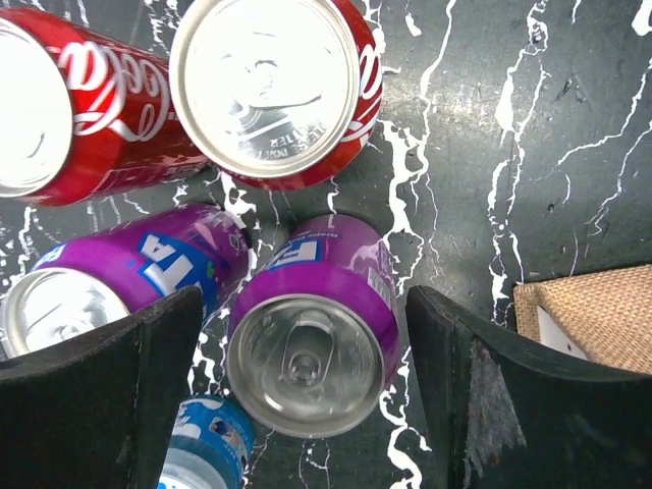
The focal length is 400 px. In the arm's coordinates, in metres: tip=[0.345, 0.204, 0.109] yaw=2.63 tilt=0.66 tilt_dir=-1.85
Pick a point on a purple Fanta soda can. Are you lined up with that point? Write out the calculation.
Purple Fanta soda can: at (313, 354)
Going straight down, the gripper lands at: (305, 293)
Offset right in the picture ≈ 0.007 m
Offset up in the picture ≈ -0.013 m
Picture right, in the arm's axes = (cos(yaw), sin(yaw)) = (cos(2.63), sin(2.63)) = (-0.872, 0.490)
Picture up, in the arm's axes = (-sin(yaw), cos(yaw)) = (-0.490, -0.872)
Move = offset right × picture right + offset up × picture up = 0.007 × (-0.872, 0.490) + (-0.013) × (-0.490, -0.872) = (0.000, 0.015) m
New position = tip + move = (0.345, 0.204) + (0.000, 0.015) = (0.345, 0.219) m
Distance to move = √(0.000² + 0.015²) = 0.015 m
Lined up (within 0.02 m)? 0.015 < 0.02, so yes
